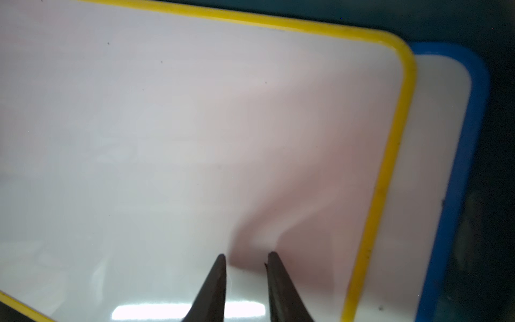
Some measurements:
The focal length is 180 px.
Prompt: How far forward, along the gripper's axis, is the blue-rimmed whiteboard at (426, 195) from the tips of the jaws, in m?
Response: Roughly 0.008m ahead of the tips.

Prompt: how to center the jaws on the blue-rimmed whiteboard at (426, 195)? left or right, up or down, how much
In m, please.
Response: Move 0.084m to the right and 0.036m up.

